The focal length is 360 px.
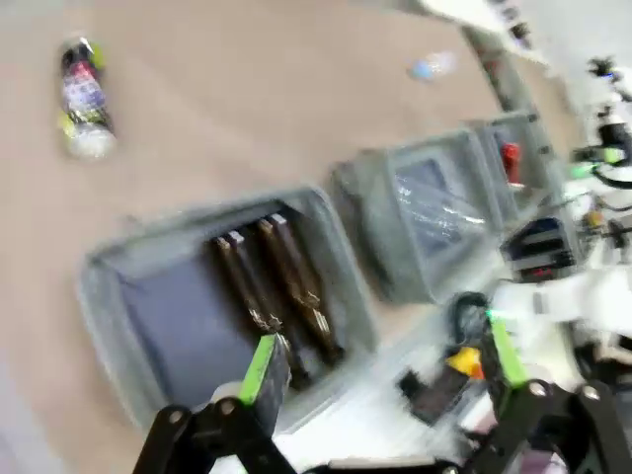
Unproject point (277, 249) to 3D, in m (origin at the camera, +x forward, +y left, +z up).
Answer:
(0.391, 0.042, -0.008)

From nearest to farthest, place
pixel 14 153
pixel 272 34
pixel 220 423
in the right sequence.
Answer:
pixel 220 423 → pixel 14 153 → pixel 272 34

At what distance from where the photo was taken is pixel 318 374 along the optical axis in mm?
422

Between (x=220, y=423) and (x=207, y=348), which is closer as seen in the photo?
(x=220, y=423)

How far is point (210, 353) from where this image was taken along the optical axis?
0.375 metres

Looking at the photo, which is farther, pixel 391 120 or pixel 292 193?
pixel 391 120

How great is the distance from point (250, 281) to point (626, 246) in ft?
8.771

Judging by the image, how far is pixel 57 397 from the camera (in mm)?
276

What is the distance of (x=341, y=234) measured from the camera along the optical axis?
413 mm

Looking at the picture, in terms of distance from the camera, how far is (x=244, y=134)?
1.458ft

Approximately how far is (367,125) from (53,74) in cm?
47.9

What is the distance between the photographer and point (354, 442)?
61.6 centimetres

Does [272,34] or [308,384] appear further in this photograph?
[272,34]

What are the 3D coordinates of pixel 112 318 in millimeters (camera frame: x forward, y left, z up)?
(313, 203, -76)

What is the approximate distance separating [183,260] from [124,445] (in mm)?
220

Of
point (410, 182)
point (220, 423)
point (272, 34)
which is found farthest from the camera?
point (410, 182)

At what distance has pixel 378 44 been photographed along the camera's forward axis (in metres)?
0.645

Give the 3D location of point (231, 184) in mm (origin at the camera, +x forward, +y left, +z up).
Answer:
(425, 103, 71)

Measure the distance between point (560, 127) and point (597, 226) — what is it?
643 millimetres

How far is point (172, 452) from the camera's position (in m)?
0.078

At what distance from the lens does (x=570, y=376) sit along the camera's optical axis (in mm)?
957

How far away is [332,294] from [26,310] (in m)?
0.363

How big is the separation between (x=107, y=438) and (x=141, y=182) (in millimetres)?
286
